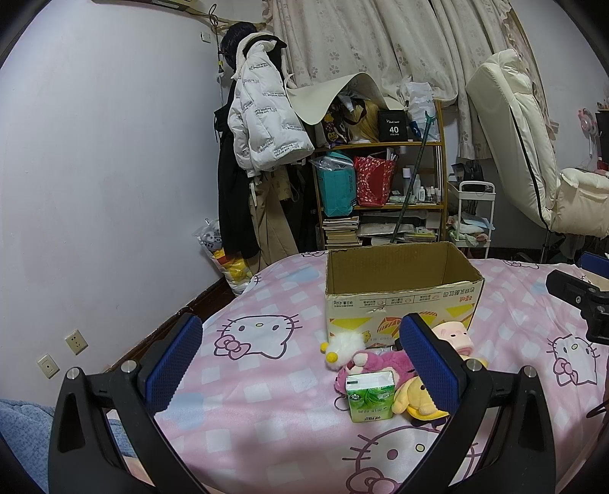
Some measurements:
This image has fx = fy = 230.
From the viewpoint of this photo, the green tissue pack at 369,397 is 211 millimetres away.
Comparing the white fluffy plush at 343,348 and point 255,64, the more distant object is point 255,64.
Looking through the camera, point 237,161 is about 1042 millimetres away.
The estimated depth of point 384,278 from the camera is 440 millimetres.
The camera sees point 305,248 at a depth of 1360 millimetres.
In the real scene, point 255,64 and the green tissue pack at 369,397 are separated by 1292 millimetres, point to point.
